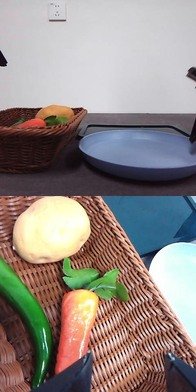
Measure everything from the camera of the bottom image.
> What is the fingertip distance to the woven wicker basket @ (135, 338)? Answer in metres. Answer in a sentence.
From the end effector fingertips to the woven wicker basket @ (135, 338) it is 0.151 metres.
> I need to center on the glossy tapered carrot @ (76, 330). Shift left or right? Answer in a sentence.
From the hand's current position, the glossy tapered carrot @ (76, 330) is to the left.
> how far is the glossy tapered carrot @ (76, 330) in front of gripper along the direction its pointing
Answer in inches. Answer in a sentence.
The along-axis distance from the fingertips to the glossy tapered carrot @ (76, 330) works out to 3.8 inches.
